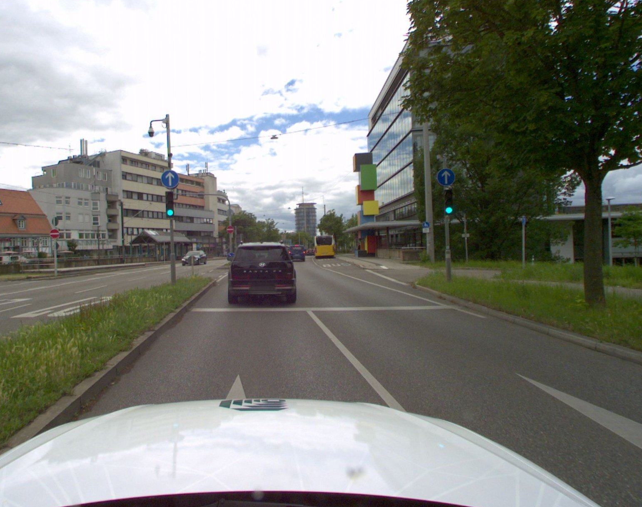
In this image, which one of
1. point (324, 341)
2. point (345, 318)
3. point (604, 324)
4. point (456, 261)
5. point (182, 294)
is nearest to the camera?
point (324, 341)

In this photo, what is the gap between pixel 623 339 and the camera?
6622 mm

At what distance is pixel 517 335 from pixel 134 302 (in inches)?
279

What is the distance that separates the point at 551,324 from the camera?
26.1ft

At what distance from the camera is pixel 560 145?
8.24m

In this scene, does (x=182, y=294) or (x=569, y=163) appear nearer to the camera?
(x=569, y=163)

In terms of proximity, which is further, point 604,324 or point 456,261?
point 456,261

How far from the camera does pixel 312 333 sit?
7.30 meters

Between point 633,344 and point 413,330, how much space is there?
2852 millimetres

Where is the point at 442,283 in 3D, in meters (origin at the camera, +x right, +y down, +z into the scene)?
(3.65, 0.93, 13.74)

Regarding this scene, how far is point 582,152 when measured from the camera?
9290mm

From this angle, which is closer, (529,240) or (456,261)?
(529,240)

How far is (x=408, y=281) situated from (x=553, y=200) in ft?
65.1

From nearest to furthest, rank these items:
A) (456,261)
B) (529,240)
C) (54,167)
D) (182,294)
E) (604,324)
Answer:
(604,324) < (182,294) < (529,240) < (456,261) < (54,167)

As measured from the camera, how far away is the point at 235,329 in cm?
745

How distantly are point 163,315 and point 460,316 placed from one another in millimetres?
6255

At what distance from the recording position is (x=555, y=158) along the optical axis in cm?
1035

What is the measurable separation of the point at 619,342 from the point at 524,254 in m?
26.1

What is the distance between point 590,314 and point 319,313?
484cm

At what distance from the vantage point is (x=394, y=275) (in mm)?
22367

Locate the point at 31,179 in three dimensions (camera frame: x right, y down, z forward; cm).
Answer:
(-5639, -1414, 6954)

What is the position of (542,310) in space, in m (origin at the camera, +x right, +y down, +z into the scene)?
(4.07, 1.07, 8.67)

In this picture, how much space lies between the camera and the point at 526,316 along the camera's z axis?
8548 millimetres
